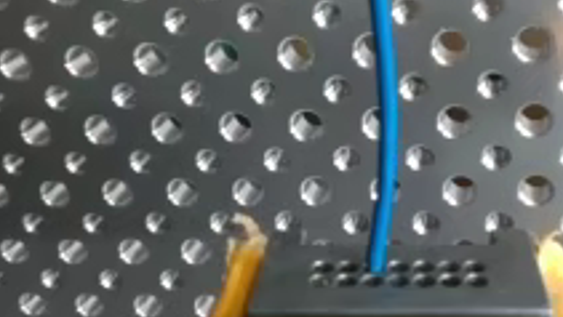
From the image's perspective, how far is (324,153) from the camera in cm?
21.8

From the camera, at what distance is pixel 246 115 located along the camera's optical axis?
0.220m

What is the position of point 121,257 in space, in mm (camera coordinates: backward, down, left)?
(-253, 30, 48)

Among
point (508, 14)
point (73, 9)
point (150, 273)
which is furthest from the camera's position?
point (150, 273)

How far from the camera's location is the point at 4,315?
0.277 meters

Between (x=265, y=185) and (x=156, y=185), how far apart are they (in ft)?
0.108

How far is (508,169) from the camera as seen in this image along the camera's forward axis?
205 millimetres

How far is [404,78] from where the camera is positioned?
7.96 inches

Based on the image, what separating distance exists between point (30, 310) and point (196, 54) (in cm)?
11.3

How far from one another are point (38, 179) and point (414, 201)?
0.112m

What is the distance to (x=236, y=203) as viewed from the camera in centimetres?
23.3

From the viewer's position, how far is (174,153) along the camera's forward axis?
0.759 feet

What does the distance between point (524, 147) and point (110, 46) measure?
0.113 m

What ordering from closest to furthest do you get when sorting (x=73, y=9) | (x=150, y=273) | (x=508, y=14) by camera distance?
(x=508, y=14), (x=73, y=9), (x=150, y=273)

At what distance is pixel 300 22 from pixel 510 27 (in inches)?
2.07

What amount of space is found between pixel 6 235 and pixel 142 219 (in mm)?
47

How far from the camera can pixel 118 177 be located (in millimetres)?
240

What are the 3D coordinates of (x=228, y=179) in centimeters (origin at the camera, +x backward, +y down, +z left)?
(-23.0, 0.6, 1.5)

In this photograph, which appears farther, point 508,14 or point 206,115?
point 206,115

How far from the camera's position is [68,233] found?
254 mm

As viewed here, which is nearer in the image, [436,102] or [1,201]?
[436,102]

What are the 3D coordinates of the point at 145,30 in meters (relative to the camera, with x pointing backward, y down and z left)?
(-0.217, -0.034, 0.035)

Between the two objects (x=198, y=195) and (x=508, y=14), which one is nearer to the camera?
(x=508, y=14)
